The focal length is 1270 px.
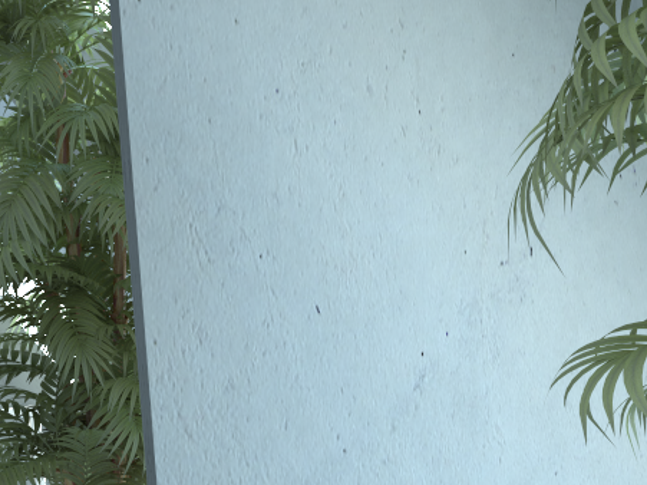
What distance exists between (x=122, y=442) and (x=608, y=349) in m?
0.95

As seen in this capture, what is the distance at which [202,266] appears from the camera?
1882 millimetres

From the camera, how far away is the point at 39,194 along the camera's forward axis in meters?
1.78

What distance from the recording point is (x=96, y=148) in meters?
1.83

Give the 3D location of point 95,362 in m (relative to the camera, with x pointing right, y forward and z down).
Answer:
(-0.31, 1.80, 0.17)

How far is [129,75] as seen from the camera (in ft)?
6.06

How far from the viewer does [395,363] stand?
205 centimetres

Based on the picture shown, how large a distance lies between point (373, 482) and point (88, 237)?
1.94 feet

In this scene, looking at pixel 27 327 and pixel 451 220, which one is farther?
pixel 451 220

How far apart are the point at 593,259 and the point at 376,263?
489mm

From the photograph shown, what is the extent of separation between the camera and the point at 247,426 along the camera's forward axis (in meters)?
1.90

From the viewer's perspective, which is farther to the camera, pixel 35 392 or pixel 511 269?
pixel 511 269

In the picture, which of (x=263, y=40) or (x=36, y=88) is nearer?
(x=36, y=88)

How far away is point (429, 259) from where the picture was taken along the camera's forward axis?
6.91 feet

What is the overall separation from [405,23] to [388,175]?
10.2 inches

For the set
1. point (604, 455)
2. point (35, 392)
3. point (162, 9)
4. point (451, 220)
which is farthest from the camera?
point (604, 455)

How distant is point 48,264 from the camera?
1774mm

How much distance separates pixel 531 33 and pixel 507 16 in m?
0.06

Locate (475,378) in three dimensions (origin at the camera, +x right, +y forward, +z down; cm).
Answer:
(26, 214, 23)

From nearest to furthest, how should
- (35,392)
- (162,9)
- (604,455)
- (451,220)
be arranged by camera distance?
(35,392), (162,9), (451,220), (604,455)

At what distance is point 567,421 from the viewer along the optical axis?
88.4 inches

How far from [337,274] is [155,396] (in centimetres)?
36

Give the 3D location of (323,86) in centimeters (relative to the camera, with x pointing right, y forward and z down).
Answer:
(0, 202, -24)
